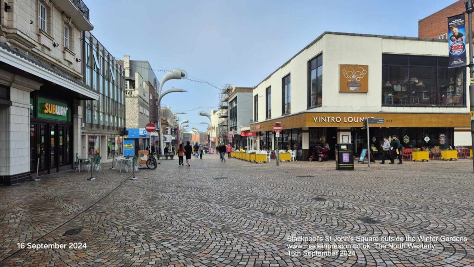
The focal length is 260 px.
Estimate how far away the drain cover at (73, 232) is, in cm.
469.1
